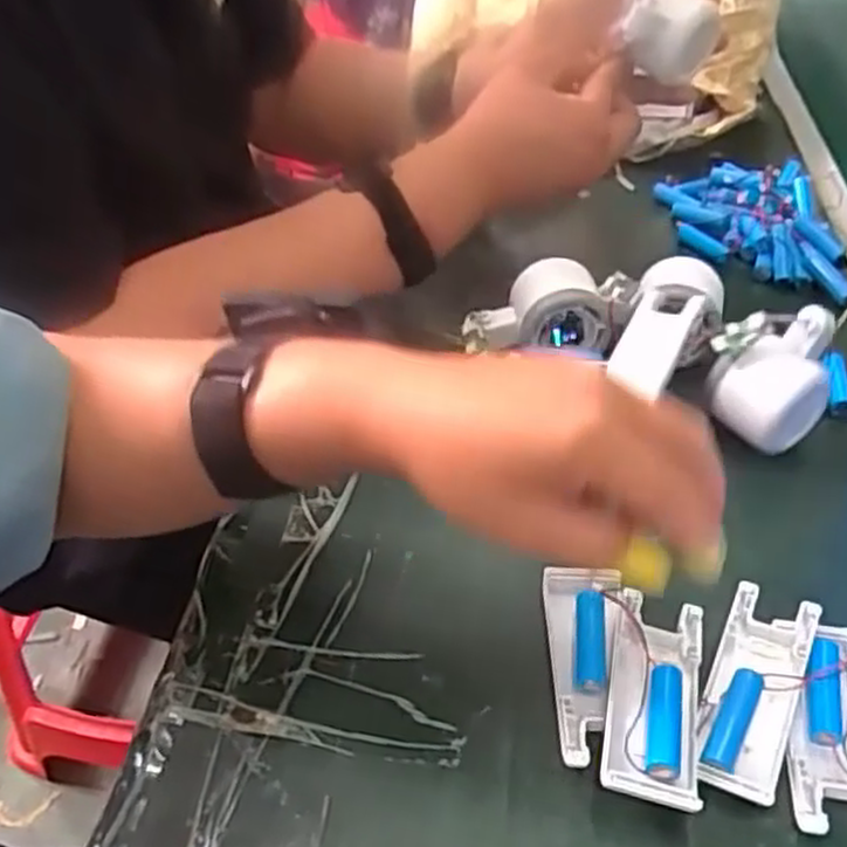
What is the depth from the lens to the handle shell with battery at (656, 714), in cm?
38.1
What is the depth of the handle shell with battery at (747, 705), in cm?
39.2
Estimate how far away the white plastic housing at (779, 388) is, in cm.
51.0
